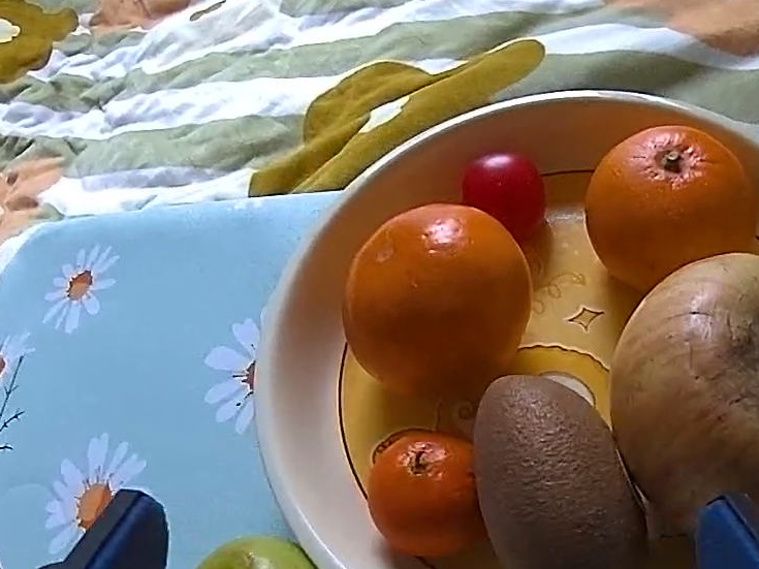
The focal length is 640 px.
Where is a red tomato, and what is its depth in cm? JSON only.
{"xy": [507, 185], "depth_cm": 22.4}
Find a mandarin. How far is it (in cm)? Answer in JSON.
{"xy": [668, 199], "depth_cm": 17.8}
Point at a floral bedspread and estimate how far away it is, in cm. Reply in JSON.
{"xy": [255, 55], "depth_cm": 73.9}
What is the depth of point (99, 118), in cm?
80.1
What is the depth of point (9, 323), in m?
0.308
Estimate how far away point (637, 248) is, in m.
0.186
